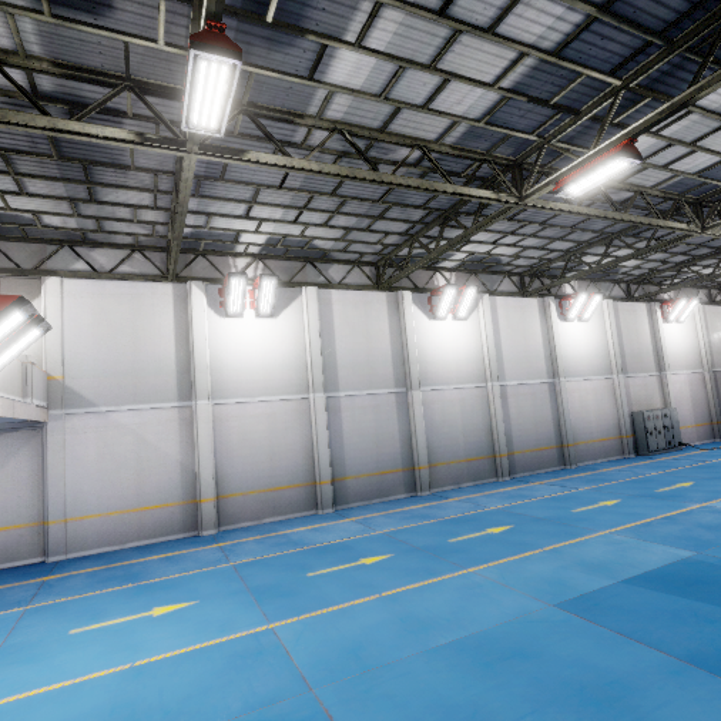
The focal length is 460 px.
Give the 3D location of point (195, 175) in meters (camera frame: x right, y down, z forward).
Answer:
(-3.87, -4.33, 10.80)

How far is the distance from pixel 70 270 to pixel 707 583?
16.9 meters

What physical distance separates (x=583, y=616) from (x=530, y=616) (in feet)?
2.47

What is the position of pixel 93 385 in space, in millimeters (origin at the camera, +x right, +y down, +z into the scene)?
(-7860, 743, 13430)

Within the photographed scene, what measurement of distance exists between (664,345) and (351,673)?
25.8m

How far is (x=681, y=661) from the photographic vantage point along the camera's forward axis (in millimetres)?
5409

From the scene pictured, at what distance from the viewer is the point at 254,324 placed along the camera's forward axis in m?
15.7

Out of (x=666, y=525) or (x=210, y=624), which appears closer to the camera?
(x=210, y=624)

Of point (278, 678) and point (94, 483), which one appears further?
point (94, 483)

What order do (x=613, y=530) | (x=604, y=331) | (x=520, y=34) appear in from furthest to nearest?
(x=604, y=331) → (x=613, y=530) → (x=520, y=34)

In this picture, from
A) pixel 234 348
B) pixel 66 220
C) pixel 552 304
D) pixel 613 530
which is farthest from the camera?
pixel 552 304

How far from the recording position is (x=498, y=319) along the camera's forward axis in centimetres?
2035

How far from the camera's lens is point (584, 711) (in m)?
4.70

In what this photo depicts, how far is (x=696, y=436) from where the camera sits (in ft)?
82.8

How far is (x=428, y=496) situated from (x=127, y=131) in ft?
47.3

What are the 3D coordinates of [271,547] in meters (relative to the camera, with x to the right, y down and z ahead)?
(-2.33, 4.92, 11.90)

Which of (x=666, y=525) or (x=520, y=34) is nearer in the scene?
(x=520, y=34)

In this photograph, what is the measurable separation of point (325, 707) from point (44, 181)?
1188 cm

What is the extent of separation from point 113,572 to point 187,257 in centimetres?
949

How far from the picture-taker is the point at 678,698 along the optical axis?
15.6 ft

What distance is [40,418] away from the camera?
11.9 metres

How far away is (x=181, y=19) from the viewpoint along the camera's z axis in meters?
6.70

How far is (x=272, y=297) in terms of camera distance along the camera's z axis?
50.5 feet
